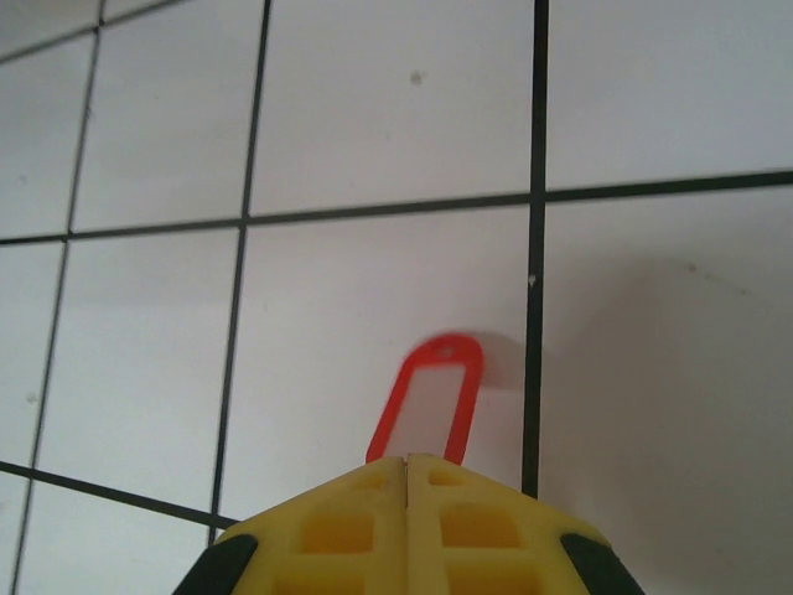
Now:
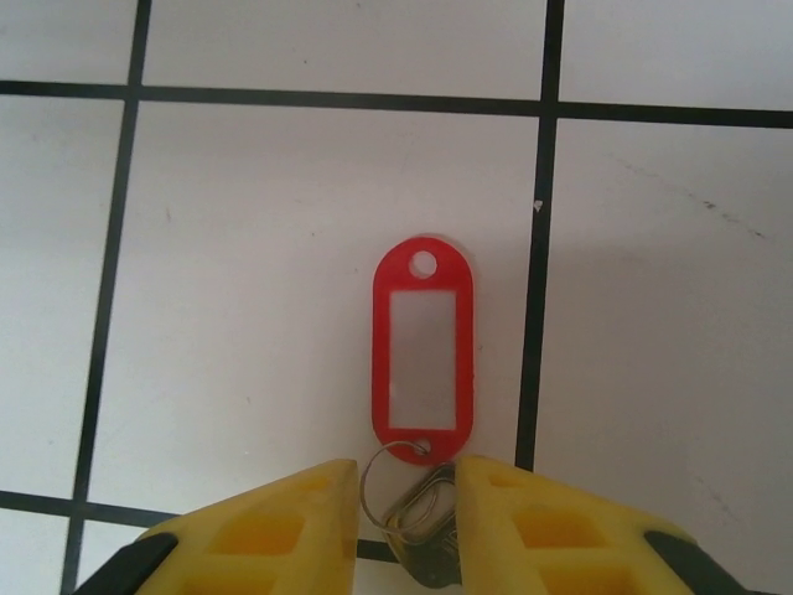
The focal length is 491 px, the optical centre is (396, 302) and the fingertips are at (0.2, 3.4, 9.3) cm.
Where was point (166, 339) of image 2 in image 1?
[267, 399]
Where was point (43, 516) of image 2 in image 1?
[194, 523]
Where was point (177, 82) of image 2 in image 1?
[271, 210]
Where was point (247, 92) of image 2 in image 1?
[315, 212]
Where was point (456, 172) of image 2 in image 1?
[465, 260]
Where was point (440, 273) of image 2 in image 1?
[455, 353]
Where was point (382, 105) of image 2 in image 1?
[408, 210]
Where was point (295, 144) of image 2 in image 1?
[348, 249]
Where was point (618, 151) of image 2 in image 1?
[599, 226]
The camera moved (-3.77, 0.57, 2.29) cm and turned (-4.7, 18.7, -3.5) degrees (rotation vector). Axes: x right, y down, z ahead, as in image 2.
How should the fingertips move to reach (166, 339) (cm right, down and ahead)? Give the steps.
Match in image 1: (267, 399)
Lens distortion: small
With the camera's turn undone = (267, 399) rotated by (4.7, -18.7, 3.5) degrees = (70, 355)
Parallax in x = 70 - 166 = -96 px
Pixels from centre = 70 - 396 = -326 px
Depth = (focal length · move right - pixels from centre · move ahead) / parallax = (491 · (-3.77) - (-326) · 2.29) / (-96) = (-1851.07 - (-746.54)) / (-96) = -1104.53 / (-96) = 11.5 cm
Right of the camera = (x - centre x) · depth / focal length = (166 - 396) · 11.5 / 491 = -5.4 cm
Down from the camera = (y - centre y) · depth / focal length = (339 - 302) · 11.5 / 491 = 0.9 cm
From the fingertips = (right, down, depth) - fingertips = (-5.4, 0.9, 11.5) - (0.2, 3.4, 9.3) = (-5.6, -2.5, 2.2) cm
Between the fingers? no
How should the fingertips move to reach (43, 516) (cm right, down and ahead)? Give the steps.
Match in image 1: (194, 523)
Lens distortion: small
With the camera's turn undone = (194, 523) rotated by (4.7, -18.7, 3.5) degrees = (-35, 499)
Parallax in x = -35 - 43 = -78 px
Pixels from centre = -35 - 396 = -431 px
Depth = (focal length · move right - pixels from centre · move ahead) / parallax = (491 · (-3.77) - (-431) · 2.29) / (-78) = (-1851.07 - (-986.99)) / (-78) = -864.08 / (-78) = 11.1 cm
Right of the camera = (x - centre x) · depth / focal length = (43 - 396) · 11.1 / 491 = -8.0 cm
Down from the camera = (y - centre y) · depth / focal length = (516 - 302) · 11.1 / 491 = 4.8 cm
From the fingertips = (right, down, depth) - fingertips = (-8.0, 4.8, 11.1) - (0.2, 3.4, 9.3) = (-8.2, 1.4, 1.8) cm
Between the fingers? no
